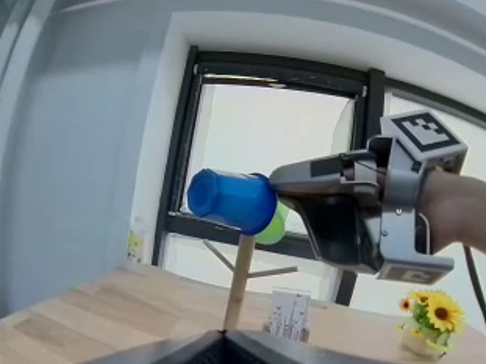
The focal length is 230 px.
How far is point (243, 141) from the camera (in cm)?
113.9
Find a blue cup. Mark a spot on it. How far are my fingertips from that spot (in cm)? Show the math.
Where the fingertips would meet: at (231, 318), depth ≈ 11.0 cm
Blue cup: at (235, 200), depth ≈ 22.9 cm
Ahead = object depth − fingertip depth = 22.9 − 11.0 = 11.9 cm
Right of the fingertips ≈ 1.2 cm
Down from the fingertips ≈ -6.3 cm
Total distance = √(ahead² + right² + down²) = √(11.9² + 1.2² + (-6.3)²) = 13.5 cm
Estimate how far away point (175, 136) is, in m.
1.098
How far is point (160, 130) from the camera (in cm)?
96.8
